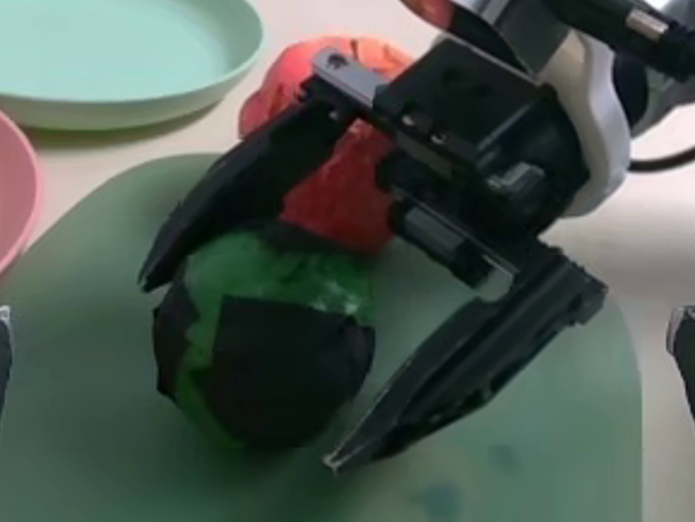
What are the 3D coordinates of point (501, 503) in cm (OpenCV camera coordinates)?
(4.2, 6.7, 26.7)

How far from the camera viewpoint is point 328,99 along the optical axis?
0.28m

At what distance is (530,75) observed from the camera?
0.24 m

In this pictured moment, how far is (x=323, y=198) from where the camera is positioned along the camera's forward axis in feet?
1.05

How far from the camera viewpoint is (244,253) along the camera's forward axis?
0.24 metres

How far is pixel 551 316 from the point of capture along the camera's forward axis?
245 mm

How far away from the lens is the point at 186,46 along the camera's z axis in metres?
0.48

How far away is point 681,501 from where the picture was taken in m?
0.28

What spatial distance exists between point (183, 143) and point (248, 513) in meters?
0.20

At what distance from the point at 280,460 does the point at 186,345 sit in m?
0.05

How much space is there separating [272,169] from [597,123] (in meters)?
0.09

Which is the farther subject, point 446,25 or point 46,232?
point 46,232

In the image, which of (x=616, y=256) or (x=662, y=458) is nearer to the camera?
(x=662, y=458)

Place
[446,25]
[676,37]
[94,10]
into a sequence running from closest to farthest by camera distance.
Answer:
[676,37]
[446,25]
[94,10]

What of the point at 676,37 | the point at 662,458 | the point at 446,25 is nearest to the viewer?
the point at 676,37

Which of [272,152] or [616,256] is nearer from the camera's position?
[272,152]

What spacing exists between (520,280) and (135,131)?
0.22m

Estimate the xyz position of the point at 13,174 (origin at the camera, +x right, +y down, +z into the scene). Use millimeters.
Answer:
(-119, -31, 329)

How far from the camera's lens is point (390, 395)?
237mm

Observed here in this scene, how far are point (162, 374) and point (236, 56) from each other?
25.7 cm

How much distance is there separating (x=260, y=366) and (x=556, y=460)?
0.10 metres

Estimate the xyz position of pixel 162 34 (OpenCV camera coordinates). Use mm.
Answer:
(-96, -117, 483)

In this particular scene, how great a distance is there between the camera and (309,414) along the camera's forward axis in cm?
23.7
